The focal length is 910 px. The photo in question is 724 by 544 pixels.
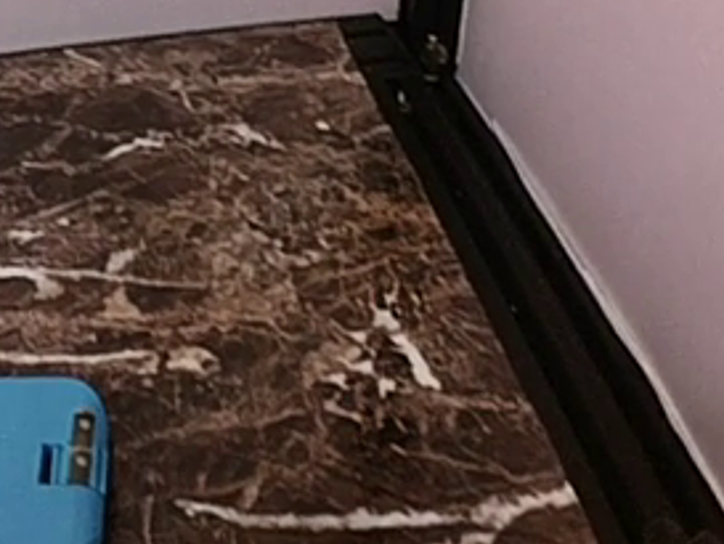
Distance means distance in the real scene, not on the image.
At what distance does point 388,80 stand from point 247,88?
0.266ft

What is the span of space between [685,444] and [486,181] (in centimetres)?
15.6

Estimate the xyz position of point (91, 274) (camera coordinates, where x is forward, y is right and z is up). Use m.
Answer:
(0.323, -0.099, -0.002)

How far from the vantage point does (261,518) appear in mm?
256

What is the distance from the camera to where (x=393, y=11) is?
517 millimetres

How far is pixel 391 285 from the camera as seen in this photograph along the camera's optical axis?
1.083ft

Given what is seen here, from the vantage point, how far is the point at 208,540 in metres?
0.250

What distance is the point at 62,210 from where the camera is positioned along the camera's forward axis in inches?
13.61

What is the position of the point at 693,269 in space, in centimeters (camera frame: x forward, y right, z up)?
(32.8, 12.4, -0.2)

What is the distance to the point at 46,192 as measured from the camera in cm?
35.3

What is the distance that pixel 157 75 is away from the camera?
0.423m

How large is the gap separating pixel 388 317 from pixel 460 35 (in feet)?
0.822

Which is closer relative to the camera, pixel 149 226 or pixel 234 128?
pixel 149 226

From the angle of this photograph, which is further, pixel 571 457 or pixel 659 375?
pixel 659 375

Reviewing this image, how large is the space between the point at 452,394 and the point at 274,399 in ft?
0.188

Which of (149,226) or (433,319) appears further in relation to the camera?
(149,226)

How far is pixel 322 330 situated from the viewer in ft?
1.023

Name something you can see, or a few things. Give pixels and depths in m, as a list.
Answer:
- blue adapter (6,478): 0.238 m
